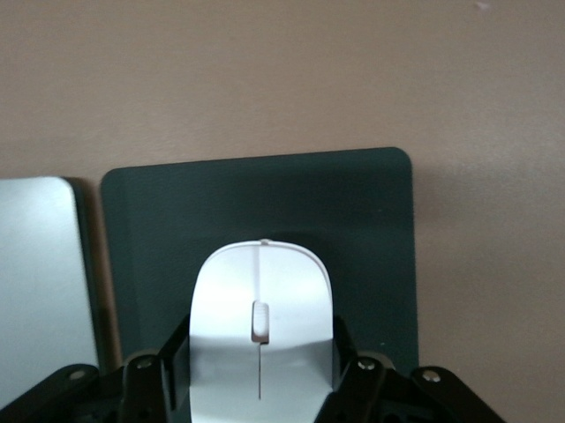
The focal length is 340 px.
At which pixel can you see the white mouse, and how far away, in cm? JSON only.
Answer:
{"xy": [263, 326], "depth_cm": 13.0}

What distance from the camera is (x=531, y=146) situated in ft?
0.598

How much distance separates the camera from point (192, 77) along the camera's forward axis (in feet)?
0.570

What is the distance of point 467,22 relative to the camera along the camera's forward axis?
17.5 centimetres

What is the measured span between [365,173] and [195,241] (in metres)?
0.096

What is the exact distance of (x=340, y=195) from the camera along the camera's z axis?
0.180m

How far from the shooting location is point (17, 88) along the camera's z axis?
17.1 cm

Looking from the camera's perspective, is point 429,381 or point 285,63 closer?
point 429,381

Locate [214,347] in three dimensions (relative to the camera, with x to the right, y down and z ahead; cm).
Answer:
(-2.7, 5.1, 13.1)

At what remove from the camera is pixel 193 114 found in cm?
17.5

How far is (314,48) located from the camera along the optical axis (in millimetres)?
174

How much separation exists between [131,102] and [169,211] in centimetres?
5.9

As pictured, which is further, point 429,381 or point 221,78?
point 221,78

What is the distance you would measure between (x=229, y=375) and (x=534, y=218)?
0.178 meters

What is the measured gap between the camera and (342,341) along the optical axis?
0.134 m

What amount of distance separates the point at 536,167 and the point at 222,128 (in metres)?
0.169

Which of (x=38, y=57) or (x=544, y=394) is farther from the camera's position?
(x=544, y=394)

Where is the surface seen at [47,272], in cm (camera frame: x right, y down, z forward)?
(-12.1, 2.9, 17.2)
